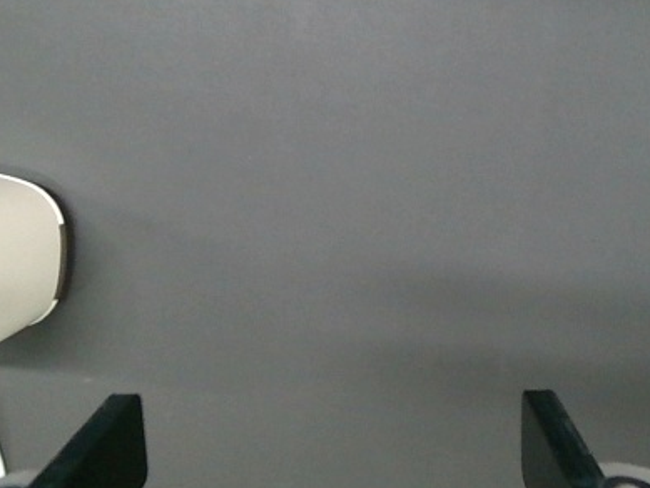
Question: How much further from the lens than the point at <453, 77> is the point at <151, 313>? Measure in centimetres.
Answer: ~8.3cm.

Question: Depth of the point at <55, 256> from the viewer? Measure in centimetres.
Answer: ~59.3cm.

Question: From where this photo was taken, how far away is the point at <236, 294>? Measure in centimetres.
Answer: ~60.0cm.

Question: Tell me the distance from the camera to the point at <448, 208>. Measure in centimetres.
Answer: ~55.7cm.

